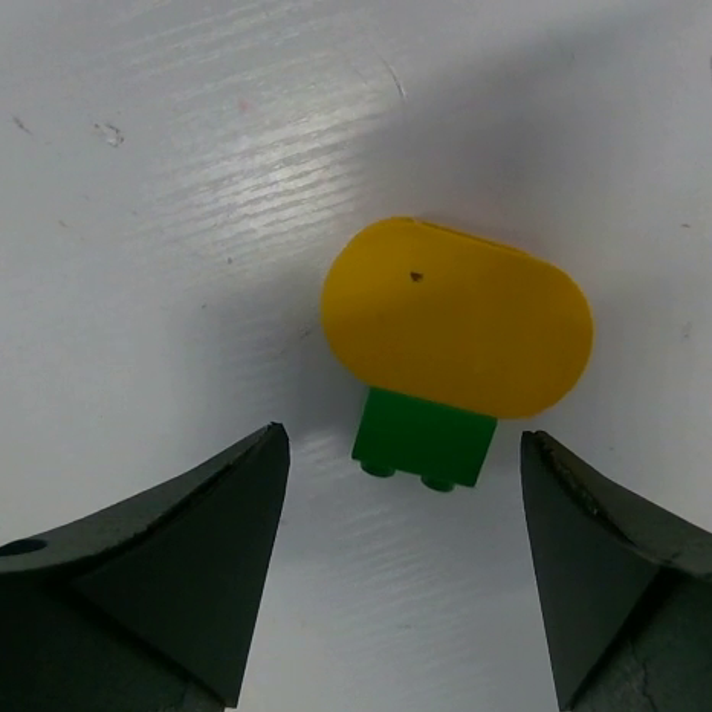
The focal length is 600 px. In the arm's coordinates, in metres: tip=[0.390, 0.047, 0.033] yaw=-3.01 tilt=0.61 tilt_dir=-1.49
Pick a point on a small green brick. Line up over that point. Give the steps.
Small green brick: pixel (423, 437)
Going straight down, the gripper lands at: (402, 441)
Error right in the image ≈ 0.005 m
Error up in the image ≈ 0.001 m
Image right, in the arm's axes = (cos(yaw), sin(yaw)) = (cos(-3.01), sin(-3.01)) = (-0.991, -0.131)
Image up, in the arm's axes = (-sin(yaw), cos(yaw)) = (0.131, -0.991)
Move = error right × image right + error up × image up = 0.005 × (-0.991, -0.131) + 0.001 × (0.131, -0.991) = (-0.005, -0.002) m
New position = tip + move = (0.390, 0.047) + (-0.005, -0.002) = (0.385, 0.045) m
Distance to move = √((-0.005)² + (-0.002)²) = 0.005 m
Lined up to begin with (within 0.02 m)? 0.005 < 0.02, so yes
